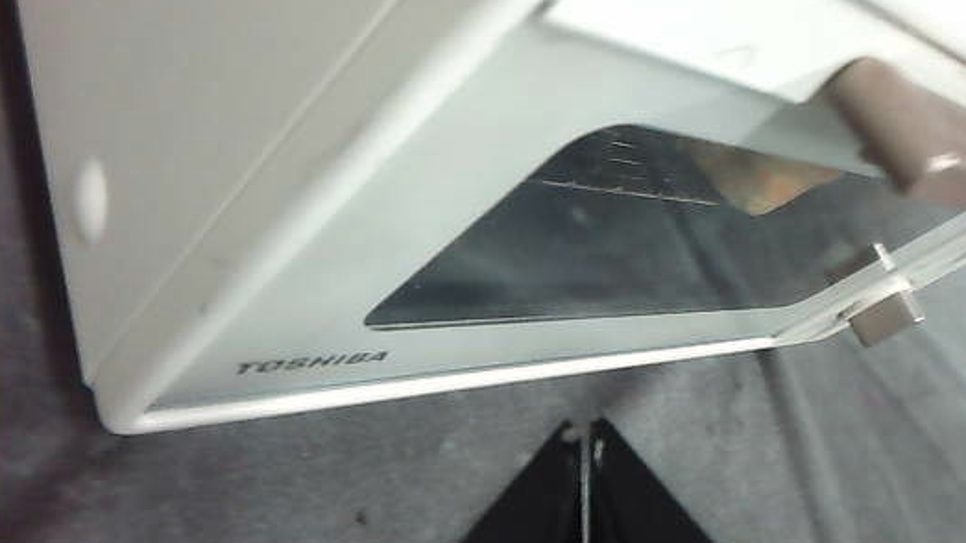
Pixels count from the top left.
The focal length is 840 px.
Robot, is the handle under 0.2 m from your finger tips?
Yes.
